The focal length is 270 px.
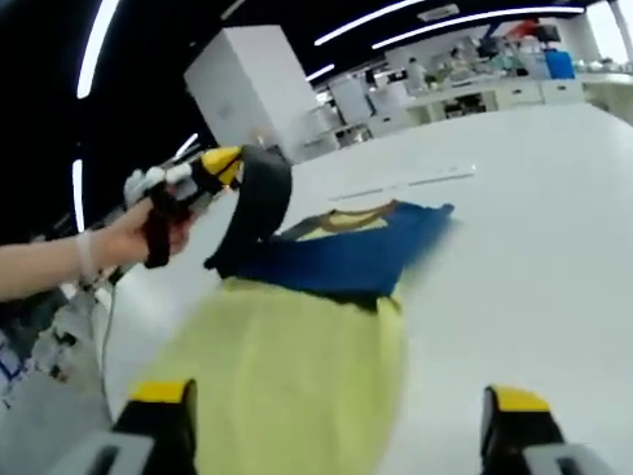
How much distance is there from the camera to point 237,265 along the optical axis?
17.93 inches

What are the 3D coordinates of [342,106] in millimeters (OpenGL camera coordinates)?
(232, 1278, -2422)

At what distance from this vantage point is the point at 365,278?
0.254 m

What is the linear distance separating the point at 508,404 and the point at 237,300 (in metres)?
0.357

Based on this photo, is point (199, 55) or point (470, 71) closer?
point (199, 55)

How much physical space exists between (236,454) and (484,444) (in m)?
0.180

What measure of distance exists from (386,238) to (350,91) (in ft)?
8.014

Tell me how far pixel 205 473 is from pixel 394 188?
49.8cm

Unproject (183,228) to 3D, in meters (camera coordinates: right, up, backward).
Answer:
(-0.160, 0.013, -0.299)

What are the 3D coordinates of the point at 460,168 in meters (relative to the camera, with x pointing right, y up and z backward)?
(0.253, 0.127, -0.426)

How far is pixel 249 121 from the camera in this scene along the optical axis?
2881mm

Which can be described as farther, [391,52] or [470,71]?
[391,52]

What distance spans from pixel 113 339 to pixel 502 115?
1299 mm

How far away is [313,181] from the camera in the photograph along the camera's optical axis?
841mm

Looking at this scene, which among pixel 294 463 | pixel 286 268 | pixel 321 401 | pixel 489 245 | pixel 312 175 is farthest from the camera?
pixel 312 175

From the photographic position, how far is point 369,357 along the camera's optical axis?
187 mm

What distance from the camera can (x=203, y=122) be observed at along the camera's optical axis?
3277 mm

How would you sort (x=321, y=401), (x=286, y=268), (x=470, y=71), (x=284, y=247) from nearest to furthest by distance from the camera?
(x=321, y=401), (x=286, y=268), (x=284, y=247), (x=470, y=71)

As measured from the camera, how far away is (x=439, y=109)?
395.2 cm

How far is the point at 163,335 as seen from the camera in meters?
0.396

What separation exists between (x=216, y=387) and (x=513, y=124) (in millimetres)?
832

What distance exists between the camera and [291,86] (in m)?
3.021

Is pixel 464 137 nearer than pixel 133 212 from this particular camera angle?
No
